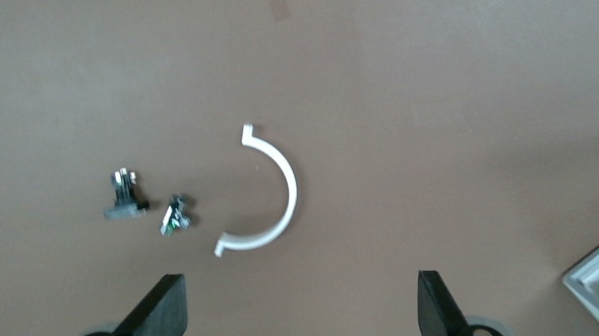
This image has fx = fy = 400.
Tell me the sideways distance I'd have to cover to line up with the curved white plastic clip at (238, 243).
Left by 12.0 cm
How far past the fingertips, in the pointing direction, is the curved white plastic clip at (238, 243)?
39.3 cm
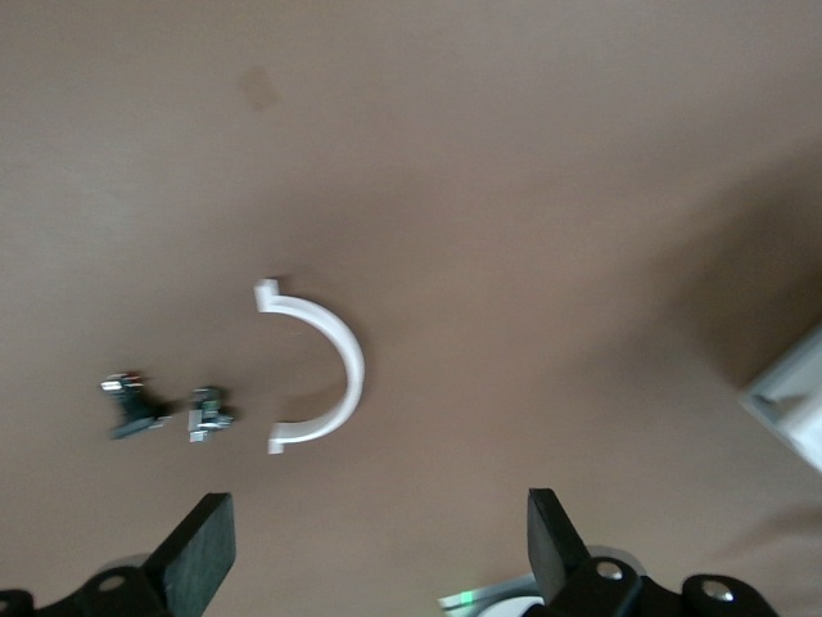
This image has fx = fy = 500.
Tell me the sideways distance I'd have to cover to line up with the curved white plastic clip at (310, 311).
Left by 9.1 cm
How far past the fingertips, in the pointing direction, is the curved white plastic clip at (310, 311)?
31.9 cm
